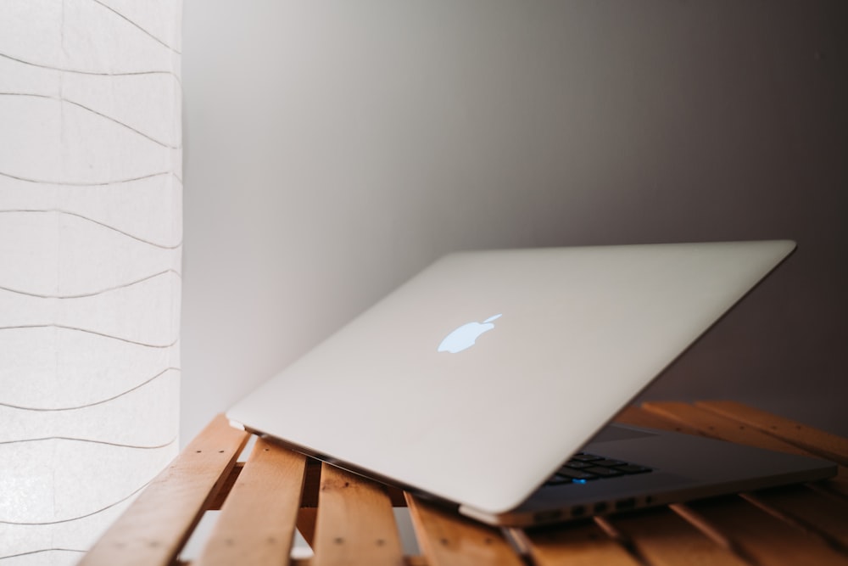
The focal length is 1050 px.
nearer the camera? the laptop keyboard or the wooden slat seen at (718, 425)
The laptop keyboard

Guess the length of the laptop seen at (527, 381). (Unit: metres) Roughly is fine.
About 0.37 m

